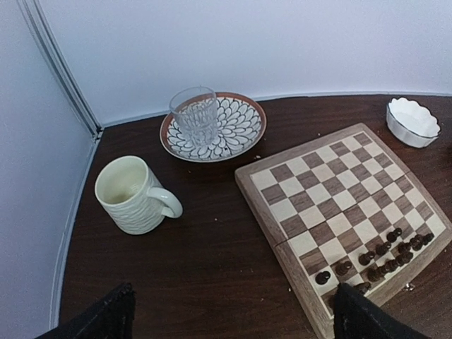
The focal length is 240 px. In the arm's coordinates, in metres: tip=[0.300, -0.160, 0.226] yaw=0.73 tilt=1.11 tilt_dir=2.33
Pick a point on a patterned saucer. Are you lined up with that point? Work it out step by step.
Patterned saucer: pixel (242, 119)
Spot straight below the gripper: (244, 326)
Offset right in the image ≈ 0.002 m
Offset up in the image ≈ 0.378 m
Image right, in the arm's axes = (cos(yaw), sin(yaw)) = (cos(0.73), sin(0.73)) = (0.745, 0.667)
Image up, in the arm's axes = (-sin(yaw), cos(yaw)) = (-0.667, 0.745)
Move = offset right × image right + offset up × image up = 0.002 × (0.745, 0.667) + 0.378 × (-0.667, 0.745) = (-0.251, 0.283) m
Goal = tip + move = (0.300, -0.160) + (-0.251, 0.283) = (0.049, 0.123) m
Length of the move = √((-0.251)² + 0.283²) = 0.378 m
Lined up (within 0.02 m)? 0.378 ≥ 0.02, so no
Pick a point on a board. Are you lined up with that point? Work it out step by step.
Board: pixel (327, 199)
Spot straight below the gripper: (244, 326)
Offset right in the image ≈ 0.127 m
Offset up in the image ≈ 0.169 m
Image right, in the arm's axes = (cos(yaw), sin(yaw)) = (cos(0.73), sin(0.73)) = (0.745, 0.667)
Image up, in the arm's axes = (-sin(yaw), cos(yaw)) = (-0.667, 0.745)
Move = offset right × image right + offset up × image up = 0.127 × (0.745, 0.667) + 0.169 × (-0.667, 0.745) = (-0.018, 0.211) m
Goal = tip + move = (0.300, -0.160) + (-0.018, 0.211) = (0.282, 0.051) m
Length of the move = √((-0.018)² + 0.211²) = 0.212 m
Lined up (within 0.02 m)? 0.212 ≥ 0.02, so no
